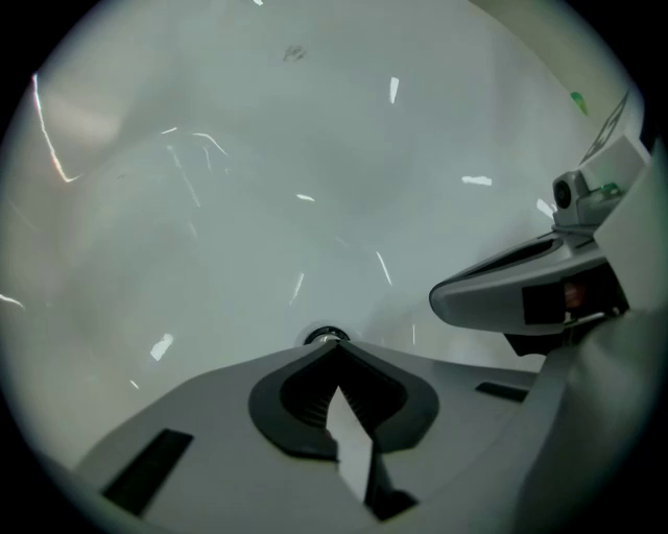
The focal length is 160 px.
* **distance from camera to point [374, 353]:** 8.7 cm
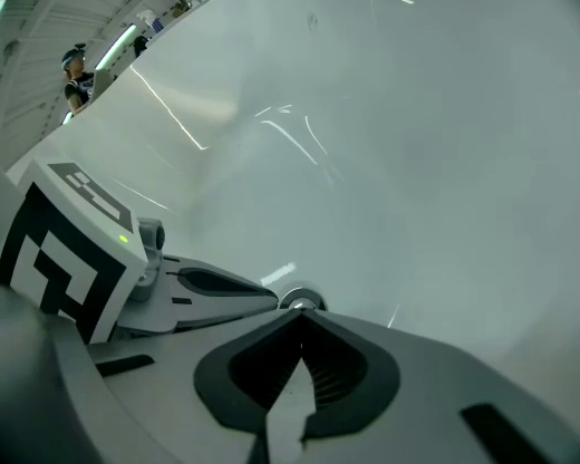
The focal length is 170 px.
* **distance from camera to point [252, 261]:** 26.8 cm
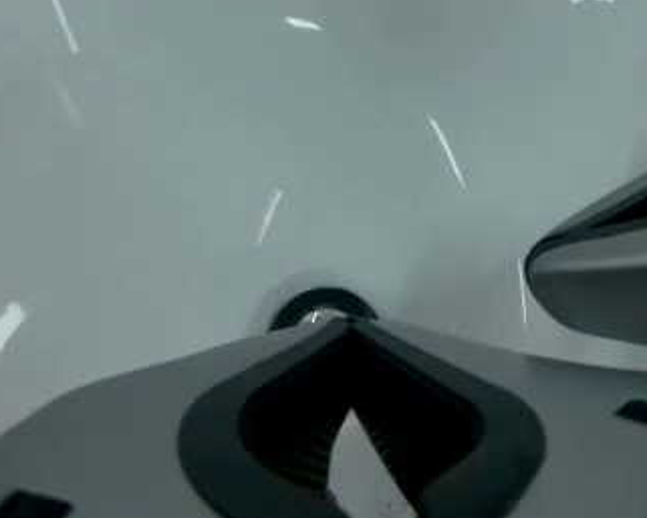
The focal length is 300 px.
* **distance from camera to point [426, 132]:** 17.6 cm
